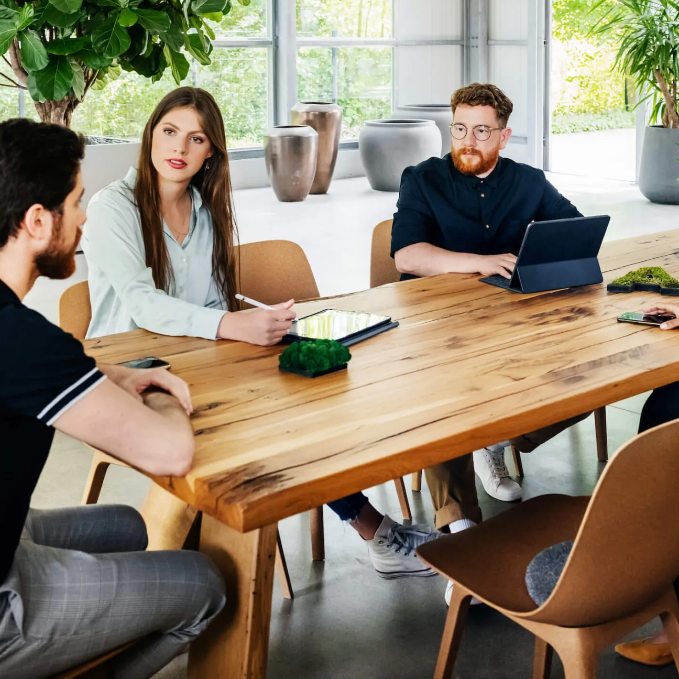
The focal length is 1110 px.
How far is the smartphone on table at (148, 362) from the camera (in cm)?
225.6
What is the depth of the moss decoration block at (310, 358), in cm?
225.0
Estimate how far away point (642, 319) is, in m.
2.65
